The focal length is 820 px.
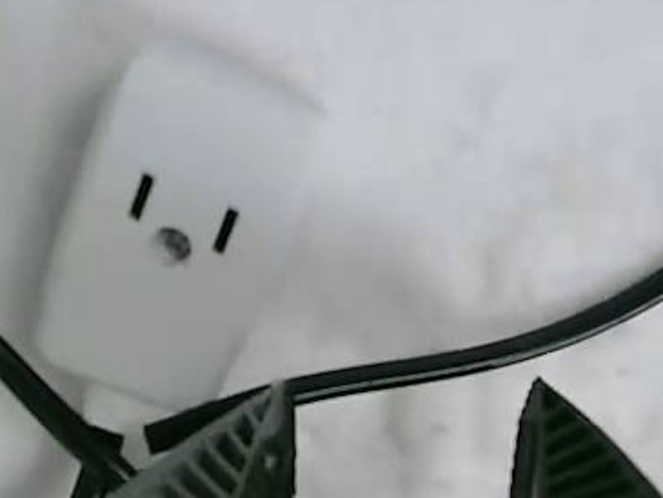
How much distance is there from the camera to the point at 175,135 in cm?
10.9

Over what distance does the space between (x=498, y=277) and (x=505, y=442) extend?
2.8cm

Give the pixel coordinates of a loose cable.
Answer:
(580, 329)

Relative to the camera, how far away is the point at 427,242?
12.7 cm

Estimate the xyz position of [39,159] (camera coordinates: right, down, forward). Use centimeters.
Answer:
(-4.3, -1.3, 12.3)

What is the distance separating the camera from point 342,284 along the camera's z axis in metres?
0.128

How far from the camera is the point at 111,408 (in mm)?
119

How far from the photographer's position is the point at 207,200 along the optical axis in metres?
0.110

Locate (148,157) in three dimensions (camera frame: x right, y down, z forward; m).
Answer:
(-0.024, -0.012, 0.109)

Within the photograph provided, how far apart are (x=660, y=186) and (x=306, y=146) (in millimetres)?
56

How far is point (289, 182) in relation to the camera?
4.35 inches

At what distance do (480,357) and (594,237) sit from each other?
0.026m

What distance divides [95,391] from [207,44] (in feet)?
0.172

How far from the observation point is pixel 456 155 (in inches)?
4.88

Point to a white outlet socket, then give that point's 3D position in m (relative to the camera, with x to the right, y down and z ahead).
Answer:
[182,219], at (-0.020, -0.004, 0.111)

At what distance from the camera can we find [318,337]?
130 mm
